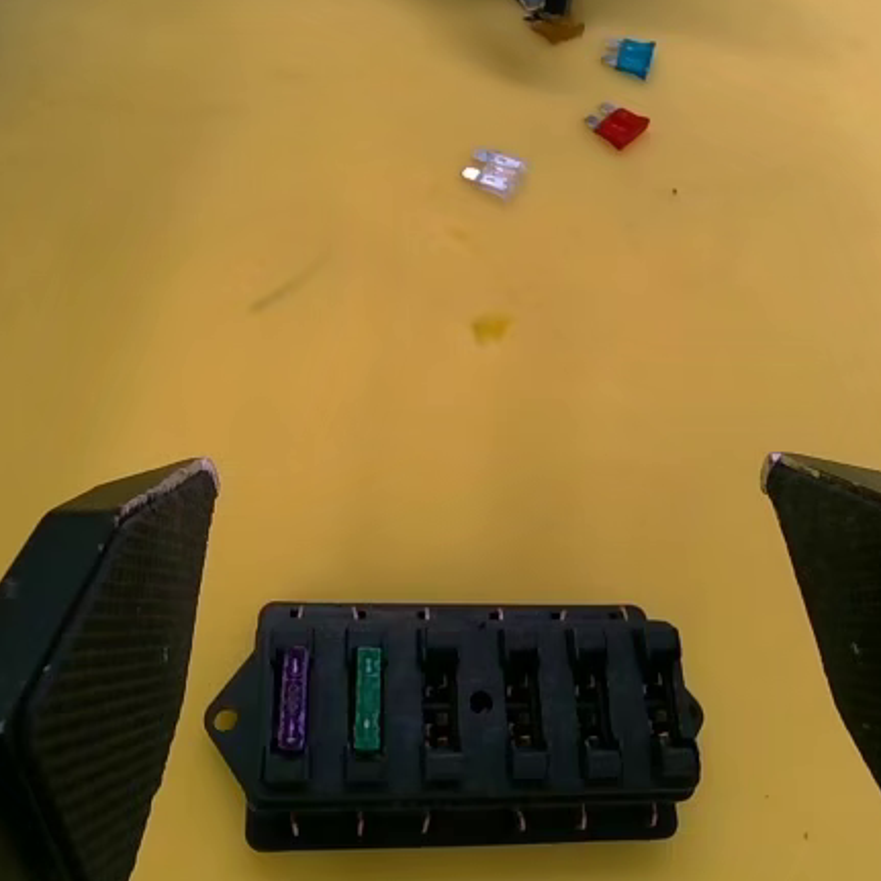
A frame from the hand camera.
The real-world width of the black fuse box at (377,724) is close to 2 in.
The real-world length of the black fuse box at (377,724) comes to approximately 4 in.
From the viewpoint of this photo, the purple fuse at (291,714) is 6 in away.
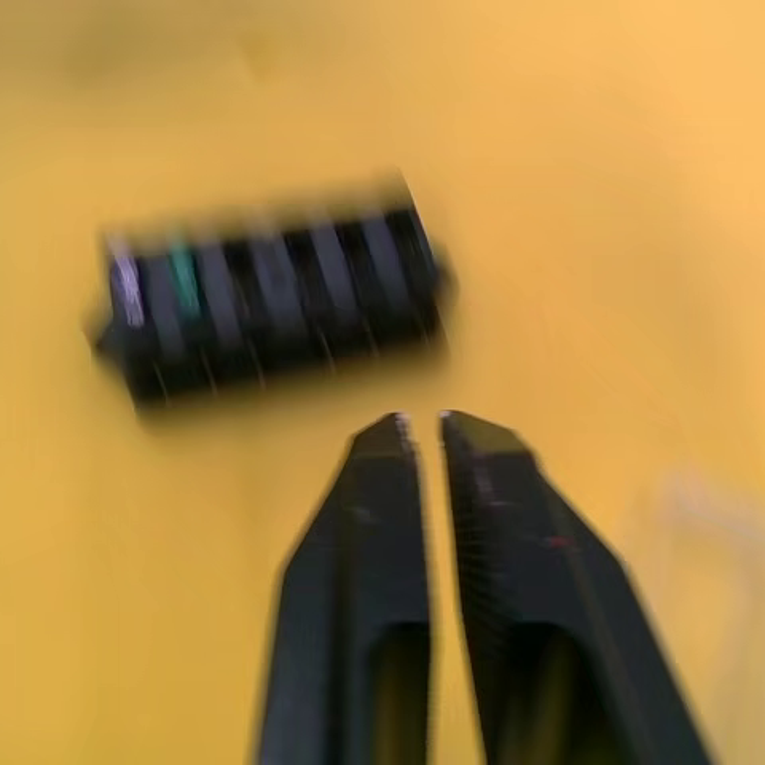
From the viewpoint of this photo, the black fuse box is 6 in away.
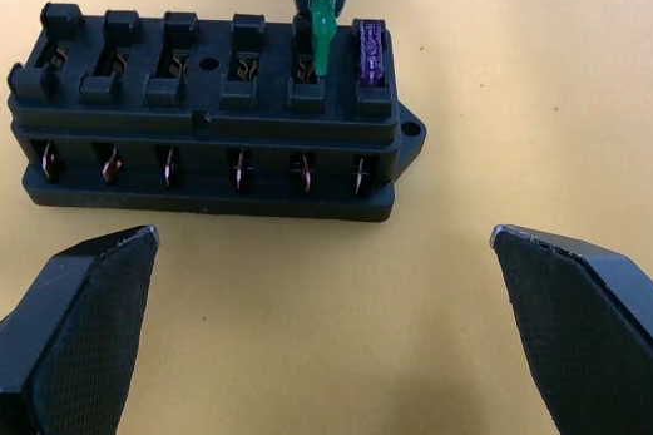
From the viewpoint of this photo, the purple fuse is 4 in away.
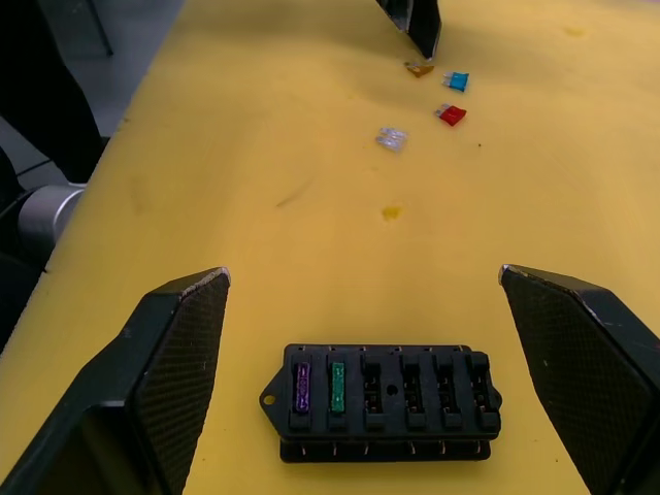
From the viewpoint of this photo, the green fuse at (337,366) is 7 in away.
